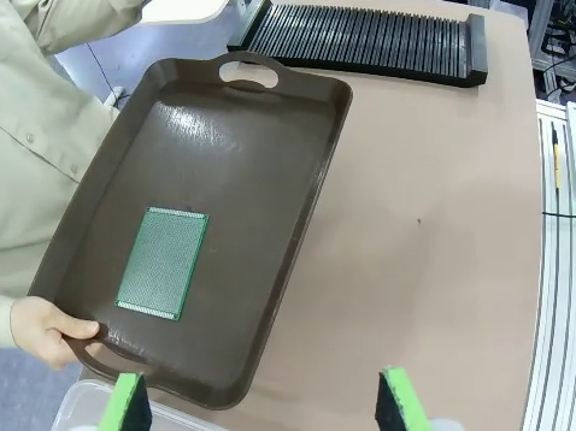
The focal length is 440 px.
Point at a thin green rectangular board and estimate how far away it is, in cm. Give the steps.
Position in the image: (170, 235)
Edge pixels: (146, 313), (176, 211)
Size in pixels = √((176 - 146)² + (313 - 211)²) = 106 px
Physical size ≈ 13.0 cm
Depth = focal length · physical size / size in pixels = 440 · 13.0 / 106 = 54.0 cm
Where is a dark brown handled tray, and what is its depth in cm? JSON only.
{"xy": [236, 151], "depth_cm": 55.0}
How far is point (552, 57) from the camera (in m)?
1.552
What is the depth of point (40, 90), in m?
0.526
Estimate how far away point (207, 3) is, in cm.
93.4
